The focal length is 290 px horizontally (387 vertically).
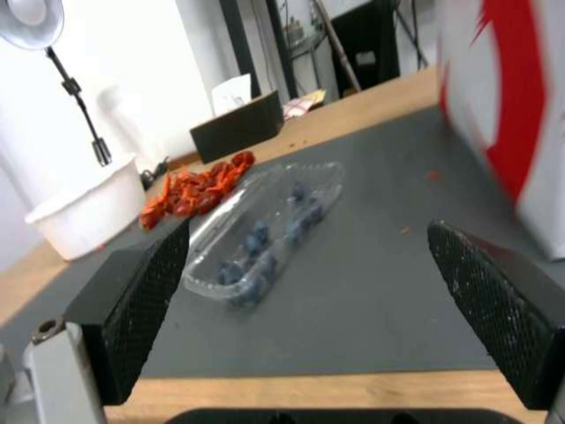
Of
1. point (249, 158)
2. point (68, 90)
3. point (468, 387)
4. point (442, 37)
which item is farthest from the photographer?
point (68, 90)

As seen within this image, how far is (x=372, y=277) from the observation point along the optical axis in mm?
248

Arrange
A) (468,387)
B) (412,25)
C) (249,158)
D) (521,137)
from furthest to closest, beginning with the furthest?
(412,25) → (249,158) → (521,137) → (468,387)

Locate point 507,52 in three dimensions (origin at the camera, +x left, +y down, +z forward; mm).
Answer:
(-159, -87, 202)

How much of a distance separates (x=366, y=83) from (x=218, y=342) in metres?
2.571

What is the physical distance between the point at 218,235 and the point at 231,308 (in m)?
0.090

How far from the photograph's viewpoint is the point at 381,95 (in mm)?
641

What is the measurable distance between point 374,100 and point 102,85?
81.1cm

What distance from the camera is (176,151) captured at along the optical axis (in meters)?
0.899

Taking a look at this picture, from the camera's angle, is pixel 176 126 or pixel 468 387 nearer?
pixel 468 387

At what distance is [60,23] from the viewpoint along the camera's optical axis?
578 millimetres

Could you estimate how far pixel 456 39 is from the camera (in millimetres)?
273

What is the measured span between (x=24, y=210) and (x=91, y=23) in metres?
0.684

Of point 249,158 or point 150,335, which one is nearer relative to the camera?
point 150,335

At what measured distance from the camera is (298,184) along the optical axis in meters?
0.411

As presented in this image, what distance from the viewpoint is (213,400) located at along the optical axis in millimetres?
218

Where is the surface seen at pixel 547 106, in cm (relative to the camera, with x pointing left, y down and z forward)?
(-16.2, -5.0, 17.4)

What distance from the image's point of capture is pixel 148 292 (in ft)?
0.277

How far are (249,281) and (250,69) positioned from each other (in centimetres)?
76.6

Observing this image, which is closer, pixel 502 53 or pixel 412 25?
pixel 502 53

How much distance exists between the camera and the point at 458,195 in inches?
11.17

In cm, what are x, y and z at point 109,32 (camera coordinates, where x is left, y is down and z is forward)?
(49.8, -39.4, 81.2)

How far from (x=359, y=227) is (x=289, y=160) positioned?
10.30 inches
